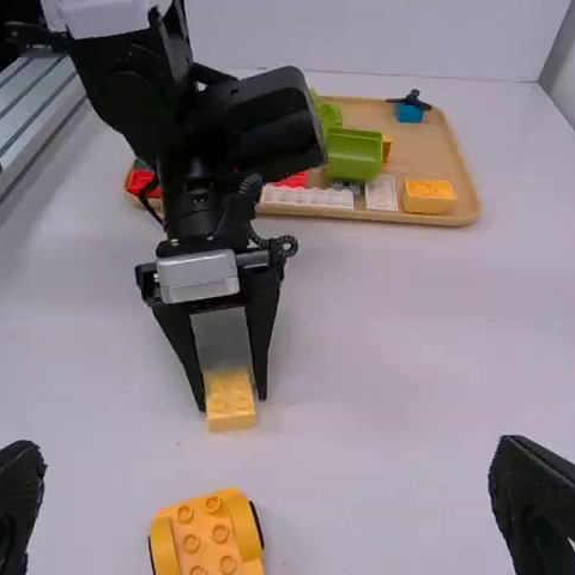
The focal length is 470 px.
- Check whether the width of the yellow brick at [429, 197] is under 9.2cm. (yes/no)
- Yes
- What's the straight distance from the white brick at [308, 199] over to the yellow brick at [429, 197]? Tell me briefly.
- Roughly 12.2cm.
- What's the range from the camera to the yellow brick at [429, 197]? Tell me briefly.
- Estimated at 47.3cm.
